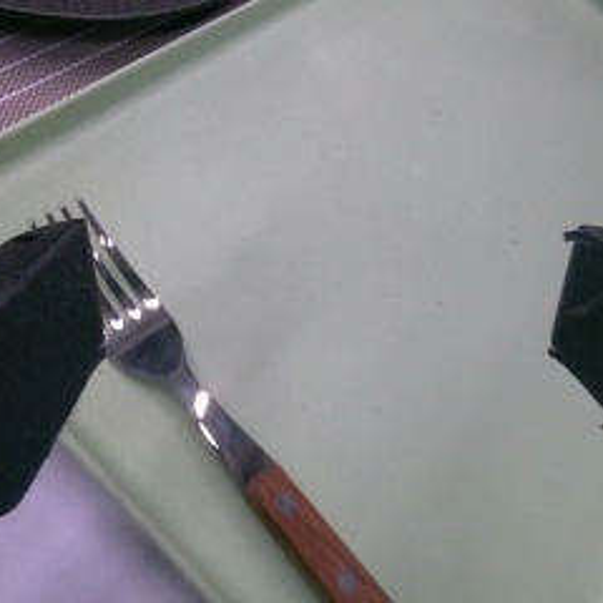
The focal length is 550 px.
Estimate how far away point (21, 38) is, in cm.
22.1
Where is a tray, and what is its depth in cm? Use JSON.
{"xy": [337, 167], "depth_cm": 22.9}
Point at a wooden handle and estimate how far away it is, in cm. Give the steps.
Position in the image: (325, 559)
Endpoints: (297, 558), (330, 531)
Apparent size = √((330 − 297)² + (558 − 531)²) = 43 px
Real size ≈ 1.2 cm
Depth = focal length × real size / apparent size = 550 × 1.2 / 43 = 15.3 cm
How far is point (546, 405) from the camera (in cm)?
20.6
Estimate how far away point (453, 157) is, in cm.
24.8
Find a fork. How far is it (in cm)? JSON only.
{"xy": [141, 332], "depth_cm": 18.0}
